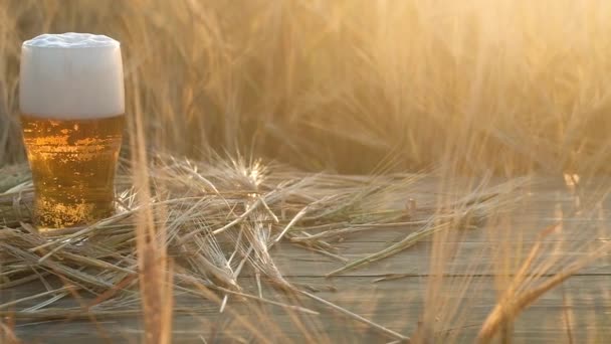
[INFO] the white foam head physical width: 0.08 m.
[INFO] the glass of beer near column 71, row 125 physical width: 0.08 m.
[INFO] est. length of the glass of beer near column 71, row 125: 0.15 m.
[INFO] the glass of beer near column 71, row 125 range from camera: 1.26 m.
